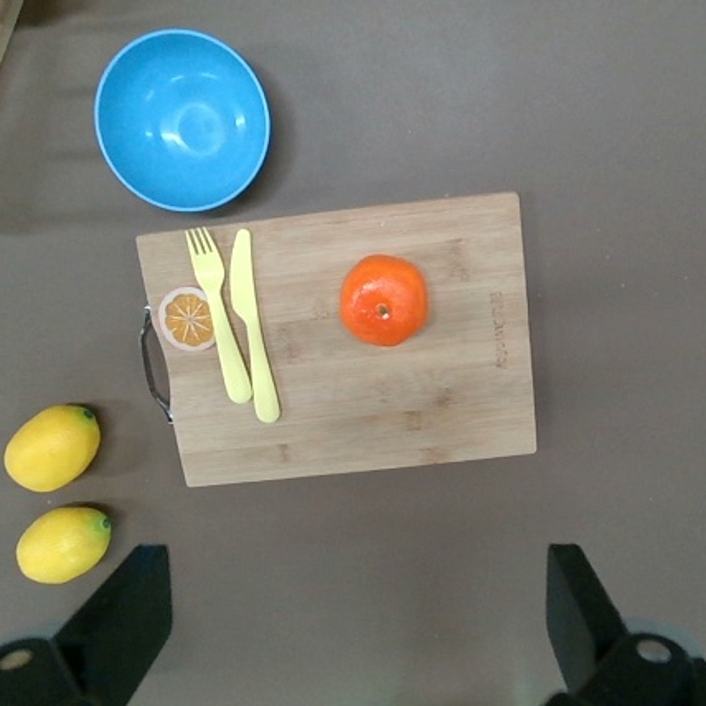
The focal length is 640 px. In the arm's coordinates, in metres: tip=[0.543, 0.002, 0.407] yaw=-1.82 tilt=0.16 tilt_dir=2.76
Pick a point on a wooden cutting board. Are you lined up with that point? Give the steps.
Wooden cutting board: at (441, 396)
Where the gripper would land: (397, 287)
Offset right in the picture ≈ 0.035 m
Offset up in the picture ≈ -0.110 m
Picture right, in the arm's axes = (cos(yaw), sin(yaw)) = (cos(-1.82), sin(-1.82)) = (-0.247, -0.969)
Picture up, in the arm's axes = (-sin(yaw), cos(yaw)) = (0.969, -0.247)
Move = offset right * picture right + offset up * picture up = 0.035 * (-0.247, -0.969) + (-0.110) * (0.969, -0.247) = (-0.115, -0.007) m
Target = tip + move = (0.543, 0.002) + (-0.115, -0.007) = (0.428, -0.005) m
Distance to move = sqrt((-0.115)^2 + (-0.007)^2) = 0.115 m
Lined up (within 0.02 m)? 0.115 >= 0.02, so no
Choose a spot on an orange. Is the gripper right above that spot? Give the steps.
Orange: at (383, 292)
Where the gripper would land: (397, 287)
Offset right in the picture ≈ -0.011 m
Offset up in the picture ≈ -0.004 m
Picture right, in the arm's axes = (cos(yaw), sin(yaw)) = (cos(-1.82), sin(-1.82)) = (-0.247, -0.969)
Picture up, in the arm's axes = (-sin(yaw), cos(yaw)) = (0.969, -0.247)
Move = offset right * picture right + offset up * picture up = -0.011 * (-0.247, -0.969) + (-0.004) * (0.969, -0.247) = (-0.001, 0.012) m
Target = tip + move = (0.543, 0.002) + (-0.001, 0.012) = (0.542, 0.014) m
Distance to move = sqrt((-0.001)^2 + 0.012^2) = 0.012 m
Lined up (within 0.02 m)? 0.012 < 0.02, so yes
